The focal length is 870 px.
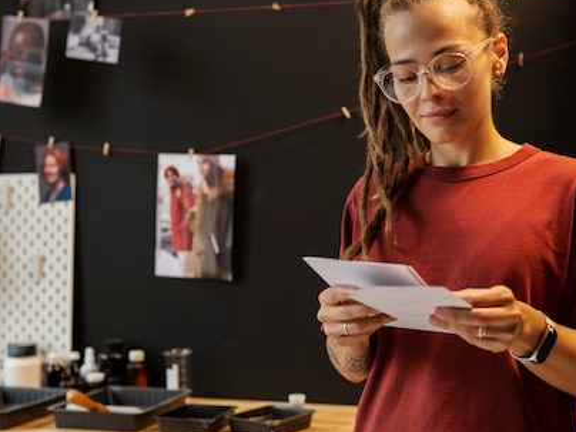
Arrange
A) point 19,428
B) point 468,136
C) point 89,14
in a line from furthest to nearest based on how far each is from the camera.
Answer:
point 89,14 > point 19,428 > point 468,136

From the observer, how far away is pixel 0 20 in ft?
9.06

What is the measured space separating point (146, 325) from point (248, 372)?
0.35 metres

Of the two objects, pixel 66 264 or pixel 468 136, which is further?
pixel 66 264

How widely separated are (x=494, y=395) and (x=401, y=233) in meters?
0.29

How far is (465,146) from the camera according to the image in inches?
54.3

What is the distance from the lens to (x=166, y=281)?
257cm

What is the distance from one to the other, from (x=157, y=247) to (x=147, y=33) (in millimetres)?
637

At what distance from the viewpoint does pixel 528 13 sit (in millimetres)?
2224

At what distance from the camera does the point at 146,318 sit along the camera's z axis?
2.59 meters

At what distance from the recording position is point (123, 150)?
262cm

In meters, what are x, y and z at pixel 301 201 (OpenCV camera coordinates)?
(0.04, -0.04, 2.44)

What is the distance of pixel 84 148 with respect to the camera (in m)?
2.66

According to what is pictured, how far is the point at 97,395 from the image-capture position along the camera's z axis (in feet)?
7.80

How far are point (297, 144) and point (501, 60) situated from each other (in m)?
1.13

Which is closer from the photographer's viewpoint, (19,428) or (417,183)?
(417,183)

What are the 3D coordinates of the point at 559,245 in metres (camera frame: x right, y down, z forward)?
(0.40, 0.04, 1.27)

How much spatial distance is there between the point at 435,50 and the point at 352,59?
1.11 metres

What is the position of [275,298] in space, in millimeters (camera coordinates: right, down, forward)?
(-34, 235, 2460)

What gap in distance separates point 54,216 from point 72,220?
59mm

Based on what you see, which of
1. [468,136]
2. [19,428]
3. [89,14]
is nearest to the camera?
[468,136]

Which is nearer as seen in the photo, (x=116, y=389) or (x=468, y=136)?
(x=468, y=136)

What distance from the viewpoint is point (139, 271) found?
260cm
